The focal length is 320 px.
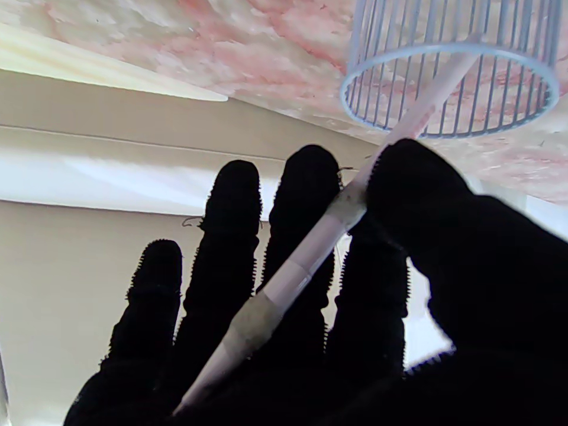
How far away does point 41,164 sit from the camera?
320mm

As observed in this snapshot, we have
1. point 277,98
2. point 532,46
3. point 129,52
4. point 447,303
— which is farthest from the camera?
point 277,98

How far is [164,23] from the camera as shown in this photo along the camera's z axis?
28.8cm

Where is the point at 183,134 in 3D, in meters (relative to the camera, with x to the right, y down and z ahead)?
(-0.121, -0.095, 0.385)

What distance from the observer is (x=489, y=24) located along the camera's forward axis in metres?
0.110

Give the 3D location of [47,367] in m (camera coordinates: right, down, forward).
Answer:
(-0.236, 0.154, 0.314)

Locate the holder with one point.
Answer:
[451, 59]

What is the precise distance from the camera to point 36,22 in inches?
12.40

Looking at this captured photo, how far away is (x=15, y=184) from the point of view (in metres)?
0.316

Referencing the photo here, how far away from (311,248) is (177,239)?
0.315 metres

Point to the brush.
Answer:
(316, 236)

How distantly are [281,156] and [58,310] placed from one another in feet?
1.009

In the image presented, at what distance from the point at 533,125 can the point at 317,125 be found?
25.2 centimetres

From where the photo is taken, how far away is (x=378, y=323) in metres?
0.106

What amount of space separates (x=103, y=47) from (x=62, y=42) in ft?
0.158

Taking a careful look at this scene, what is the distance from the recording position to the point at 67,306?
1.073 ft

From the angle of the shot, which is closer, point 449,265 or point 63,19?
point 449,265

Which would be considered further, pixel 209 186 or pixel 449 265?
pixel 209 186

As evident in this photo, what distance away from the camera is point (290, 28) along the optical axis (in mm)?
268
